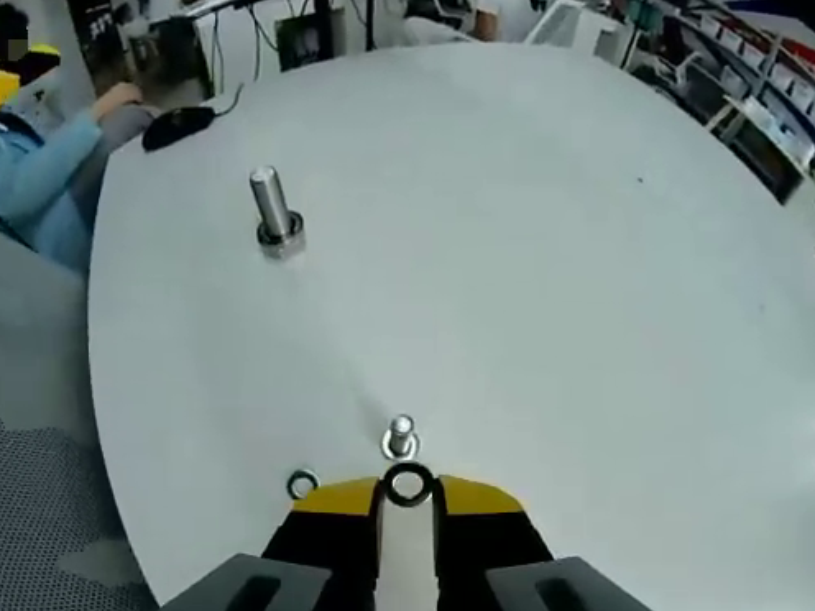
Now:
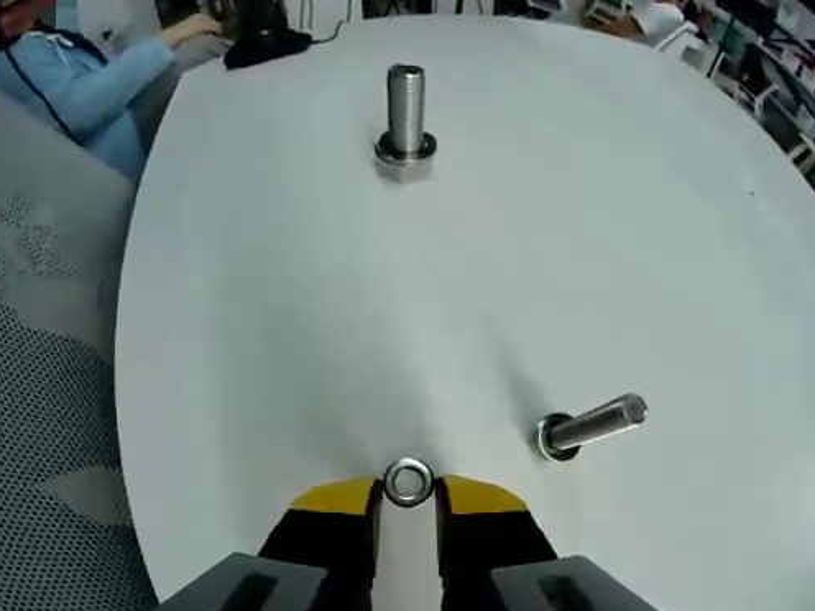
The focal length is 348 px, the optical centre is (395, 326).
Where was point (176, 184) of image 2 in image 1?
[117, 278]
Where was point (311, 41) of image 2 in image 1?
[213, 115]
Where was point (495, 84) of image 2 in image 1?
[370, 135]
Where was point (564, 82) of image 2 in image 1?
[440, 114]
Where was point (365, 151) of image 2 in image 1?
[252, 236]
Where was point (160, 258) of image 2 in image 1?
[116, 345]
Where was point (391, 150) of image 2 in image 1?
[269, 235]
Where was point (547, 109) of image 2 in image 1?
[417, 150]
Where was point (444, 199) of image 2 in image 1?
[315, 267]
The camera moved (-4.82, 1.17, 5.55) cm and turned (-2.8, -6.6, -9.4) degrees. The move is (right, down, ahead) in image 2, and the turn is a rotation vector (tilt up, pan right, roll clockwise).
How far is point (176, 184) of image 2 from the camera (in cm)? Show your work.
Match in image 1: (117, 278)
Lens distortion: too large to triangulate
Depth by eye ≈ 20.6 cm
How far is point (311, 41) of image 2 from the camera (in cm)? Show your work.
Match in image 1: (213, 115)
Lens distortion: too large to triangulate
Depth by eye ≈ 31.1 cm
